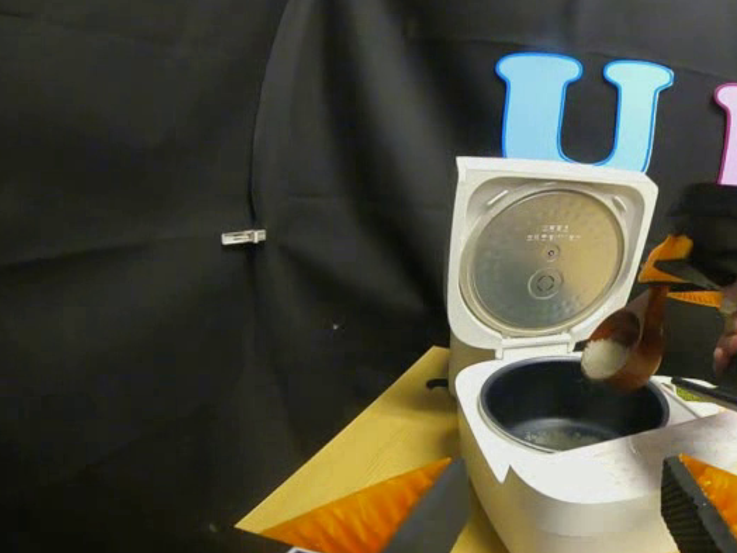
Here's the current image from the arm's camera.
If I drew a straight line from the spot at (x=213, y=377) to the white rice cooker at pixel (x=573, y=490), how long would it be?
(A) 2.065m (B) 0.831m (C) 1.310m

(B) 0.831m

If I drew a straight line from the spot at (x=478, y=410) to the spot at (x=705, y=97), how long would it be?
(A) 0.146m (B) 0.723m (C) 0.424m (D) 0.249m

(B) 0.723m

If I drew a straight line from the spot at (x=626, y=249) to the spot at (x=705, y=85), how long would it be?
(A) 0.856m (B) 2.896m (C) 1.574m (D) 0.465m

(D) 0.465m

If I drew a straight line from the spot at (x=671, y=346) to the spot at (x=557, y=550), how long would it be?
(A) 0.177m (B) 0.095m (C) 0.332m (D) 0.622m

(D) 0.622m

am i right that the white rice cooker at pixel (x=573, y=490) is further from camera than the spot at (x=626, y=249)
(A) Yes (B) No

(B) No

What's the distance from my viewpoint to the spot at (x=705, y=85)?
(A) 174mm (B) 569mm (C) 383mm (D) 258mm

(B) 569mm

